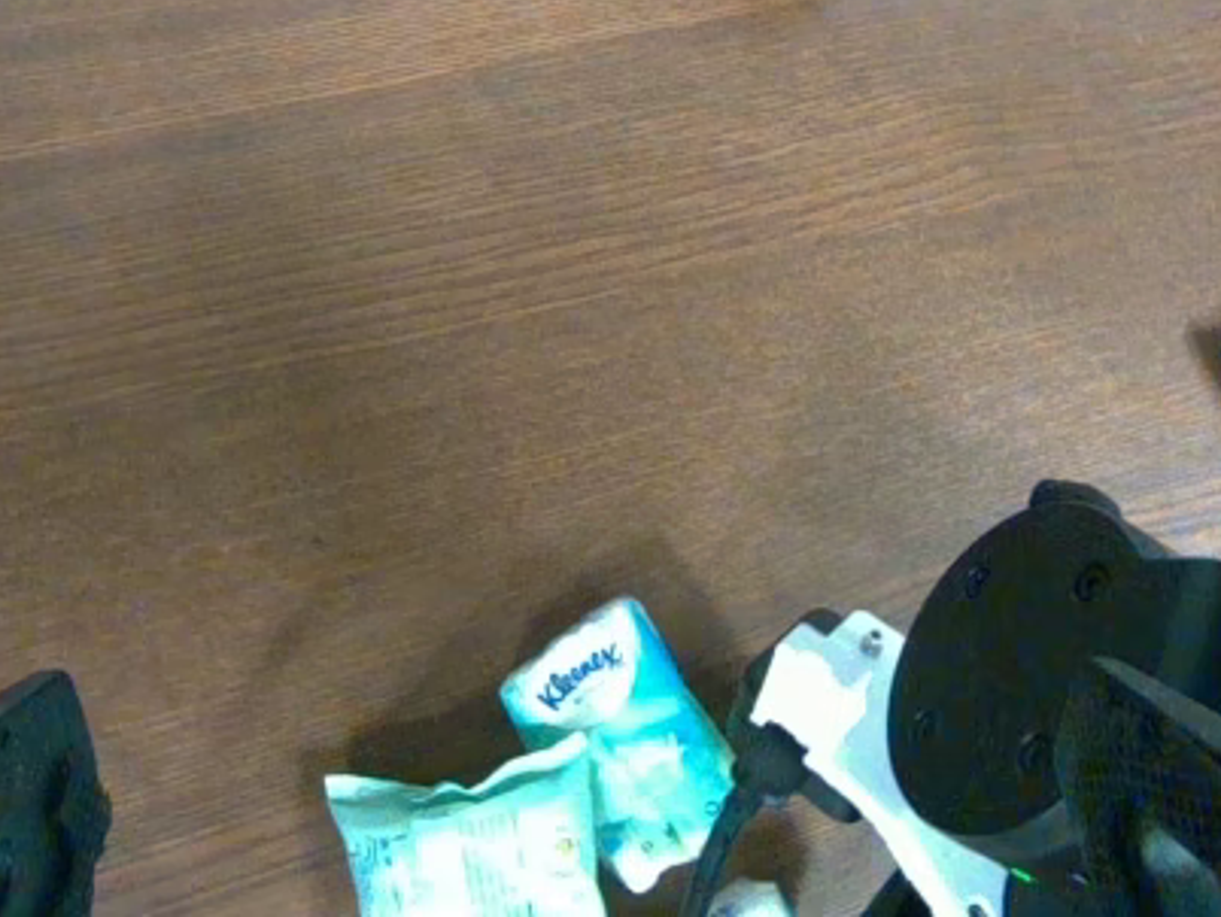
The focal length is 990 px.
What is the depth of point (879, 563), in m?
0.354
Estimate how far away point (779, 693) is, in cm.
24.4
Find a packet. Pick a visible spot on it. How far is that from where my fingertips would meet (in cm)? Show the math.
Where the fingertips would meet: at (574, 722), depth ≈ 9.5 cm
Packet: at (475, 851), depth ≈ 29.1 cm
Ahead = object depth - fingertip depth = 29.1 - 9.5 = 19.6 cm
Right of the fingertips ≈ -3.1 cm
Down from the fingertips ≈ 10.8 cm
Straight-line distance = √(ahead² + right² + down²) = √(19.6² + (-3.1)² + 10.8²) = 22.6 cm
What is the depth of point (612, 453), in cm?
35.6
